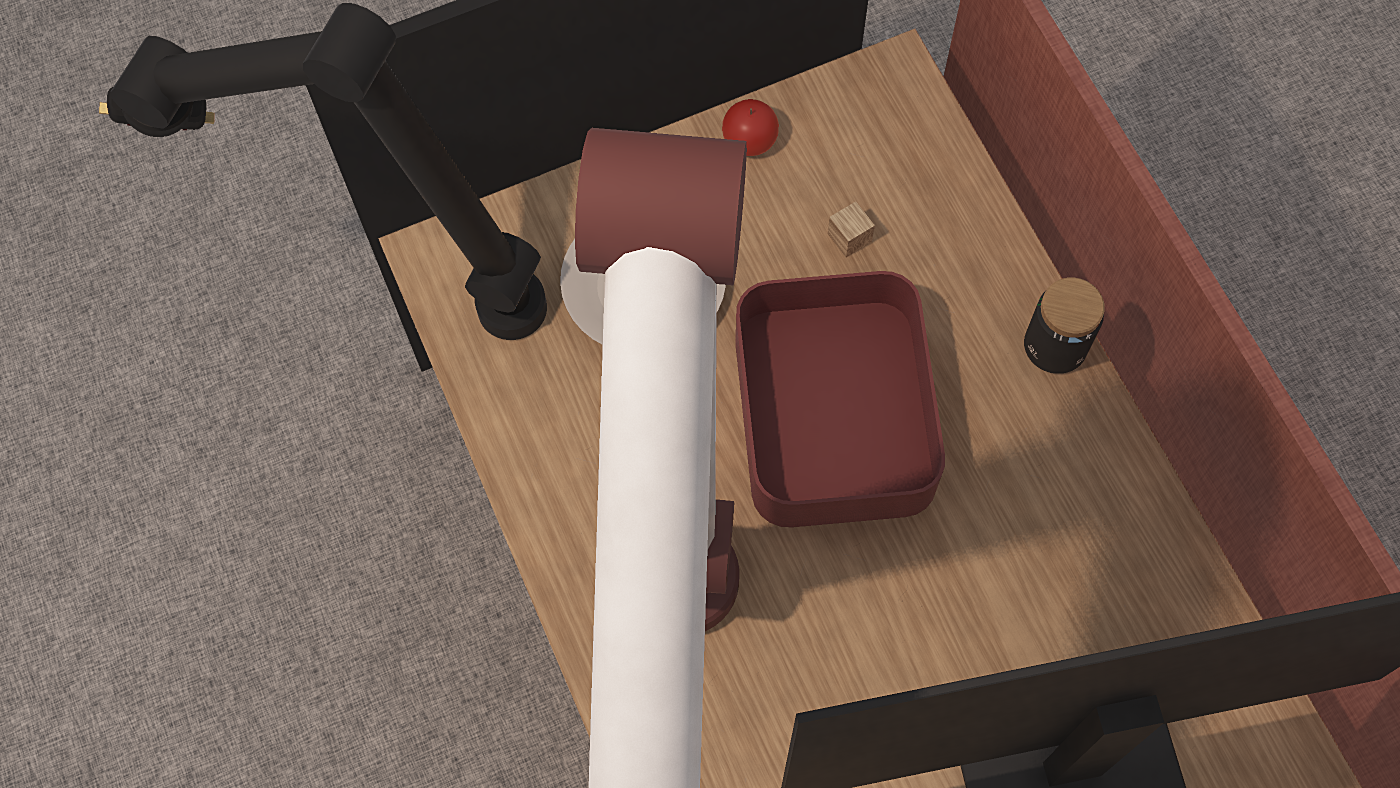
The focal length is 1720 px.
Tell which is farther away: point column 388, row 369 or the block at column 850, row 229. point column 388, row 369
Tell which is farther away: point column 682, row 784 or the bin at column 838, row 399. the bin at column 838, row 399
Tell which is farther away: point column 615, row 226 or point column 762, row 158. point column 762, row 158
Tell which is farther away: the jar at column 1064, row 325 or point column 580, row 762. point column 580, row 762
